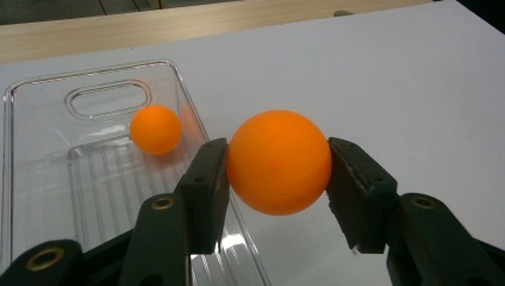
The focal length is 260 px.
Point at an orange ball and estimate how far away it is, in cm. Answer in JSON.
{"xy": [279, 155], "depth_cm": 7.3}
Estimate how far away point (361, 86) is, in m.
0.318
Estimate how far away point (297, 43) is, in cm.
34.3
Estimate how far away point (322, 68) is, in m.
0.324
